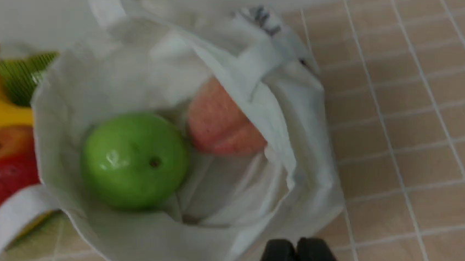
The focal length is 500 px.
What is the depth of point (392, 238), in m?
0.371
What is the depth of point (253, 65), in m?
0.347
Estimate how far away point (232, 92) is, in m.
0.374
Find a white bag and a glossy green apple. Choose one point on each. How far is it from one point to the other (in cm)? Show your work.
White bag: pixel (264, 197), depth ≈ 38.4 cm
Glossy green apple: pixel (134, 158), depth ≈ 36.1 cm
Offset across the image ≈ 9.8 cm
Depth offset = 38.4 − 36.1 = 2.3 cm
Straight-line distance = √(offset across the image² + depth offset²) = √(9.8² + 2.3²) = 10.1 cm
